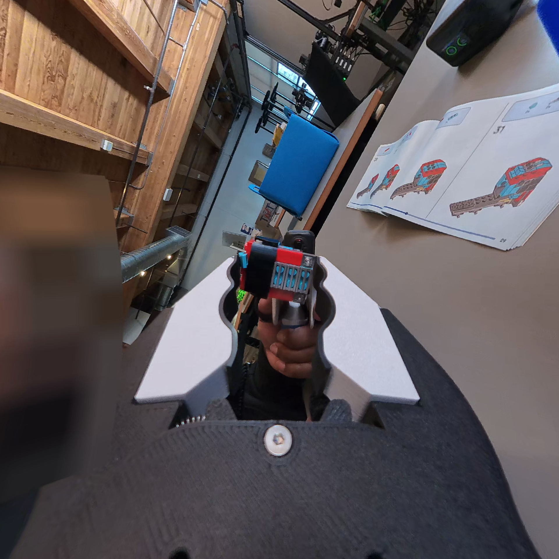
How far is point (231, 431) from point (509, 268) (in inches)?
7.94

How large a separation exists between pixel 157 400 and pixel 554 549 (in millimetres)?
170

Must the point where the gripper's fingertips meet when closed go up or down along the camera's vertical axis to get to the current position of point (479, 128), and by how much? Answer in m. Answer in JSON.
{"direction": "up", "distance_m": 0.131}

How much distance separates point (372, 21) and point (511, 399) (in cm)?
288.8

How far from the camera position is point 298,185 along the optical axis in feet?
3.89

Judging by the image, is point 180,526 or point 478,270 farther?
point 478,270

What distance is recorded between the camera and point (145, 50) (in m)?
3.00

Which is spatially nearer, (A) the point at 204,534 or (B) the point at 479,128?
(A) the point at 204,534

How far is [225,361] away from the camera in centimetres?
7.1

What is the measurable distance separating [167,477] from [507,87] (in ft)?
1.24

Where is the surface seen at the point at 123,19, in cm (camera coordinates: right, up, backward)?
(-167.8, 278.3, -251.4)

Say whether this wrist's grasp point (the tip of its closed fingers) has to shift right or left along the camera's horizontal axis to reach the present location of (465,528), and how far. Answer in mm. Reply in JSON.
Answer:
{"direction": "right", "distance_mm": 33}

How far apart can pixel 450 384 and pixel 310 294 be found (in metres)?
0.15

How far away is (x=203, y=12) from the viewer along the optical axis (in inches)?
141.24

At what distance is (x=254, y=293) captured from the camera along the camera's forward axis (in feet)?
0.49

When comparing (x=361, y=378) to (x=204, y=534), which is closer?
(x=204, y=534)

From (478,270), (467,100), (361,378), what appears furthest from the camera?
(467,100)

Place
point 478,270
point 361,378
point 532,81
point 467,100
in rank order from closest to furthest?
point 361,378, point 478,270, point 532,81, point 467,100

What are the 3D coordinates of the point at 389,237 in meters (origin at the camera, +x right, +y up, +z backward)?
(0.145, 0.055, -0.307)

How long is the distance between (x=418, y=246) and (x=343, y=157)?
895 mm

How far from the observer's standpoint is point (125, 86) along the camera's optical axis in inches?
130.88

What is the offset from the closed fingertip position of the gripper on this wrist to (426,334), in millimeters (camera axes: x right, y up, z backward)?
(124, -60, -43)

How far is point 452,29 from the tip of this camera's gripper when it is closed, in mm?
385

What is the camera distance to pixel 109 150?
10.036 ft

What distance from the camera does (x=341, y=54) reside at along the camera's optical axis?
2057mm

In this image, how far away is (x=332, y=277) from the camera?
112 mm

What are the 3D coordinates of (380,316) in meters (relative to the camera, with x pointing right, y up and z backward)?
(0.039, -0.014, -0.090)
